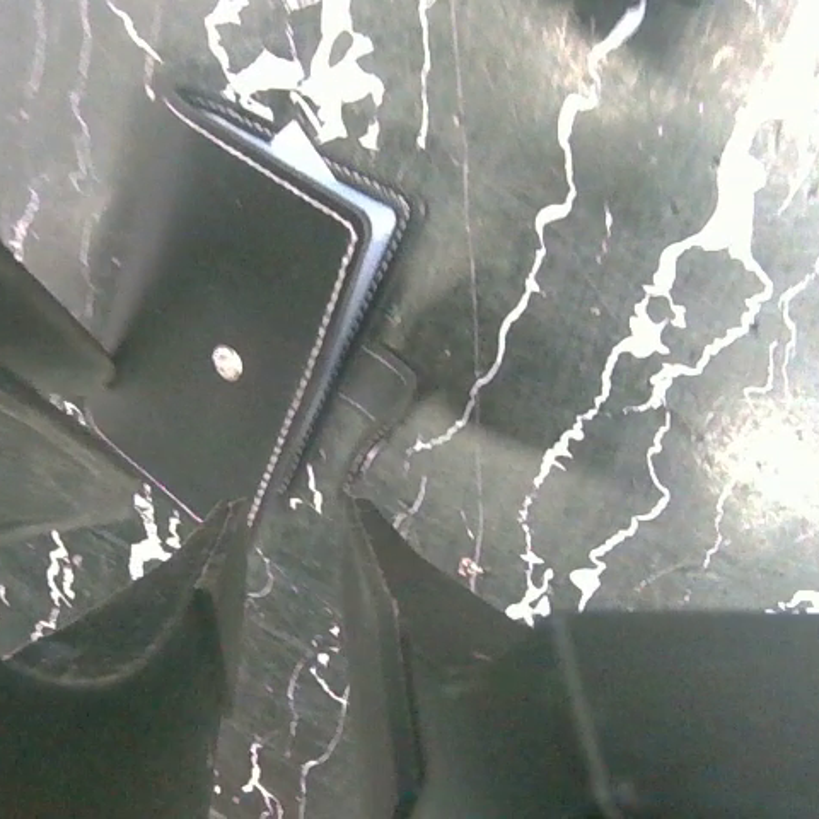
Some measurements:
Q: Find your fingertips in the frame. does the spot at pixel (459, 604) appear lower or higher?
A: lower
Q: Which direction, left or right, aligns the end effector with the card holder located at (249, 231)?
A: left
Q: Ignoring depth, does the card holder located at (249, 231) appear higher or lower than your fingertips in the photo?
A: higher
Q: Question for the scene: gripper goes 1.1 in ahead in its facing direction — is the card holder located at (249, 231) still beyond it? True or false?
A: true
